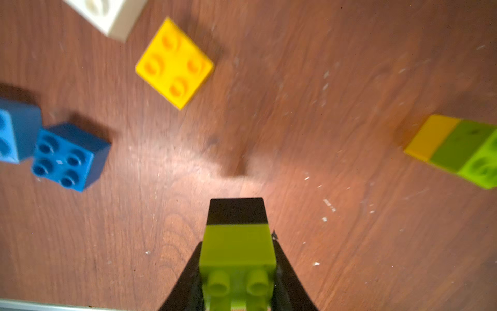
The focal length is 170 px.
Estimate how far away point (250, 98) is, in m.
0.12
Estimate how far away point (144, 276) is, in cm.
17.4
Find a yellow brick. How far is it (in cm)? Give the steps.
Location: (175, 67)
Edges: (154, 87), (192, 41)
Size in the image = √((192 − 154)² + (87 − 41)²) = 60 px
True size ≈ 3.2 cm
Distance from the camera = focal length × true size / size in the image = 170 × 3.2 / 60 = 9.1 cm
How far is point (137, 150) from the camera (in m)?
0.13
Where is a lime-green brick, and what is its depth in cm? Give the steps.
Location: (237, 263)
Edges: (199, 268), (276, 266)
Size in the image = √((276 − 199)² + (268 − 266)²) = 77 px
True size ≈ 3.0 cm
Distance from the camera = focal length × true size / size in the image = 170 × 3.0 / 77 = 6.6 cm
